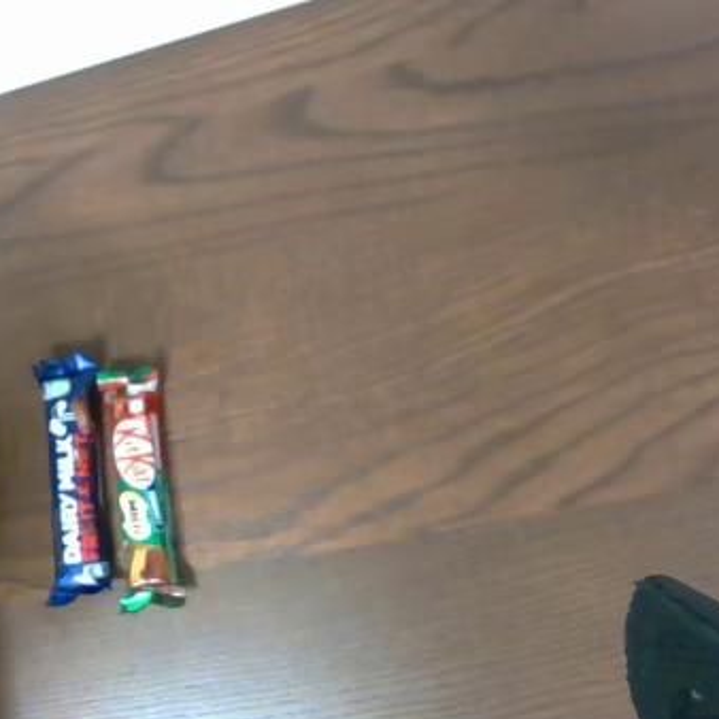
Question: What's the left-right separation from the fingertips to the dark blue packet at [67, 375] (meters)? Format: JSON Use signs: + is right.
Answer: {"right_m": -0.132}

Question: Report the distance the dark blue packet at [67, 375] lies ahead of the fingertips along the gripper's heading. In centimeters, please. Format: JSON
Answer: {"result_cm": 31.0}

